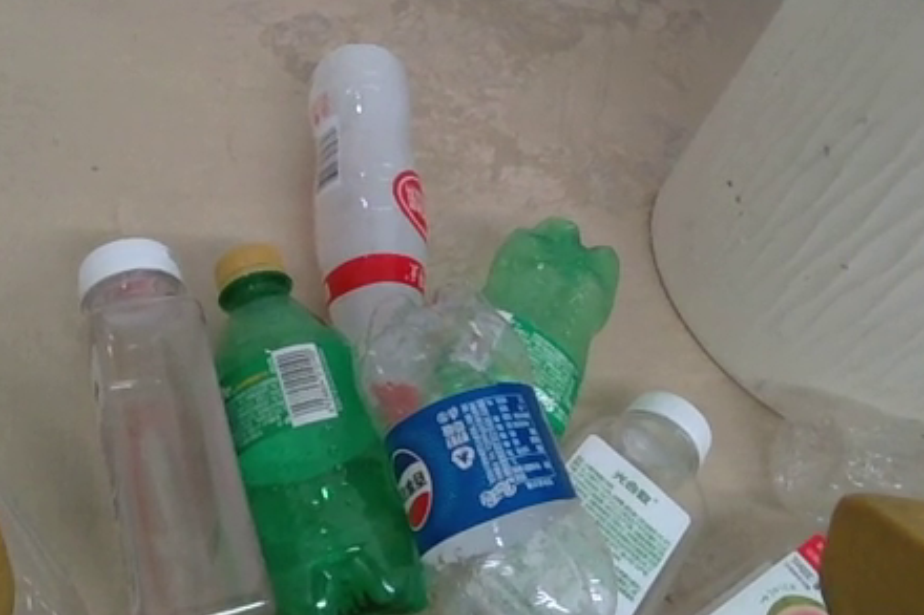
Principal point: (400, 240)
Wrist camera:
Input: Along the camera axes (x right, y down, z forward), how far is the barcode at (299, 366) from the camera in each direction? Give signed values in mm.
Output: (-38, 47, 303)
